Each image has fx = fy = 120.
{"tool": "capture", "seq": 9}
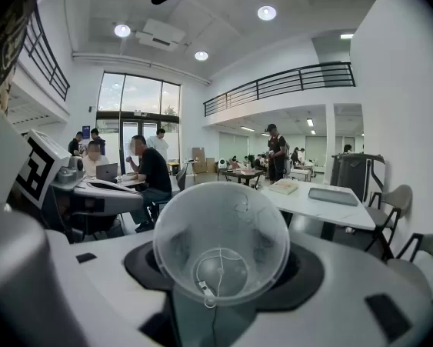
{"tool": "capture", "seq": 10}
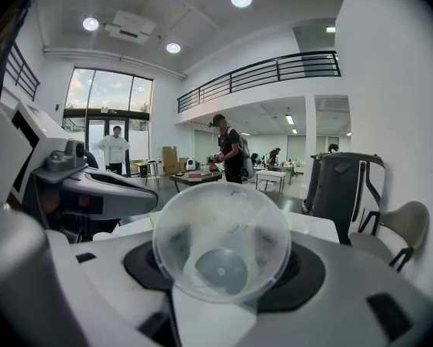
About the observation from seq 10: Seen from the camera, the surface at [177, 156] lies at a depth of 17.8 ft.
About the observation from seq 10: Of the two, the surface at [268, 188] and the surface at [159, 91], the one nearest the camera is the surface at [268, 188].
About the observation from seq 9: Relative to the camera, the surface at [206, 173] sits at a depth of 19.5 ft.
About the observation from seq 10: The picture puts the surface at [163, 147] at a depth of 16.0 ft.
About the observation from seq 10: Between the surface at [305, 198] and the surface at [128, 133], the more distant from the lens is the surface at [128, 133].
